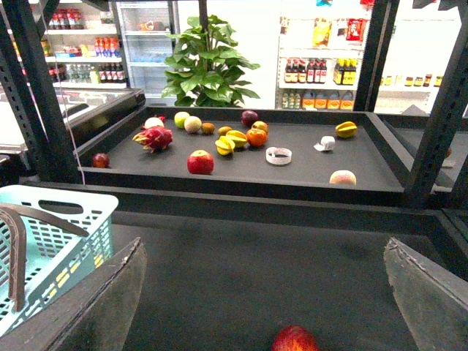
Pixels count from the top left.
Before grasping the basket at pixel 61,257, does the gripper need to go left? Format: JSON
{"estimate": true}

